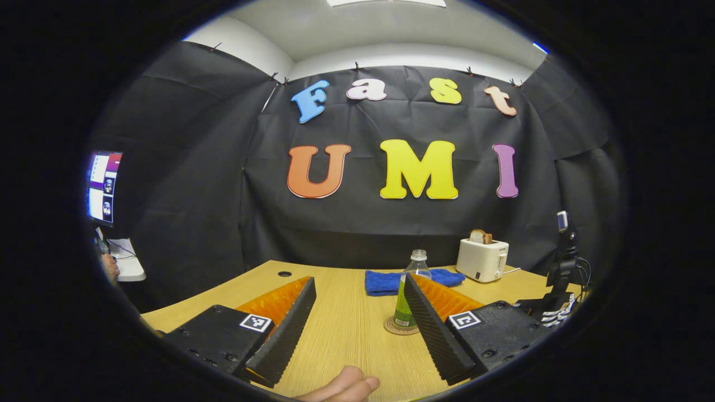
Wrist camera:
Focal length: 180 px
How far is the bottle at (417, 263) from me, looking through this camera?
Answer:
27.4 cm
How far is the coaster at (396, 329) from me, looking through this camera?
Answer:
25.0 cm
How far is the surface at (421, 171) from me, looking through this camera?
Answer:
66.6 cm
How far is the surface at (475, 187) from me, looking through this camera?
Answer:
63.1 cm
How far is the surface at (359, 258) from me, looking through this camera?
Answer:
65.5 cm
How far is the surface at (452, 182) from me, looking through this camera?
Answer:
64.8 cm
